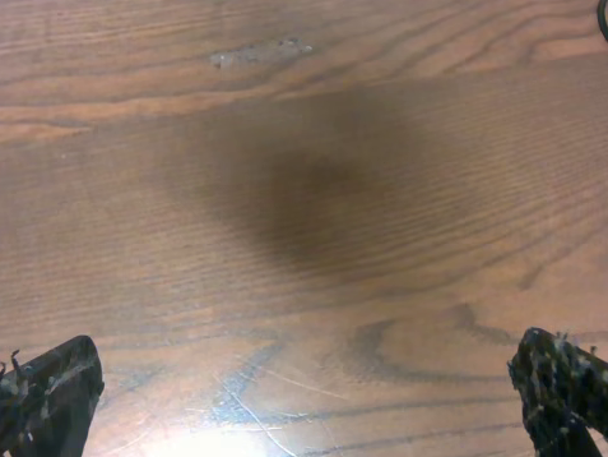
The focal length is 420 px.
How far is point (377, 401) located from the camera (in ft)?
0.896

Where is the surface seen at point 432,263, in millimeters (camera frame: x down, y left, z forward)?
(25, -93, 299)

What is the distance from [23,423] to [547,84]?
40.2 centimetres

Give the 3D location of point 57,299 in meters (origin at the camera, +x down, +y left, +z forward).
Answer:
(0.048, 0.167, 0.277)

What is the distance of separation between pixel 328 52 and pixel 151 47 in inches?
5.65

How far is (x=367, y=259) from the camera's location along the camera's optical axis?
29.7cm

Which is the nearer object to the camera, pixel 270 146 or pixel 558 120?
pixel 270 146

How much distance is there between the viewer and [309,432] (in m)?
0.266

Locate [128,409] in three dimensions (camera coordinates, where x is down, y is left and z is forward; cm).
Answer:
(11.6, 11.3, 26.2)

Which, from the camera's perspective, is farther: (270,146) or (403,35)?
(403,35)

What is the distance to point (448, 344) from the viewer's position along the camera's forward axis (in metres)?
0.285

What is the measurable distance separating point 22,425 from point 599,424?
97 millimetres

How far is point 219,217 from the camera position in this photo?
0.298 meters

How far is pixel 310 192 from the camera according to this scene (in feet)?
1.007

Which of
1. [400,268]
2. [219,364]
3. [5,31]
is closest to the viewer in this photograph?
[219,364]

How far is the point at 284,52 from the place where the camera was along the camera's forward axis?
0.336 metres

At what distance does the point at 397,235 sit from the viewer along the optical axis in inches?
11.90

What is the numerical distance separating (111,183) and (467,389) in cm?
28.8

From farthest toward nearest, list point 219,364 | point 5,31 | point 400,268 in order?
point 5,31
point 400,268
point 219,364

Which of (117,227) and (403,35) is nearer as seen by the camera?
(117,227)

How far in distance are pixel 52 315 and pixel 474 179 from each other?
0.317m

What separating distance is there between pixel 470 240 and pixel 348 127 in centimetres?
12.5

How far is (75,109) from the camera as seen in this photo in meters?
0.312
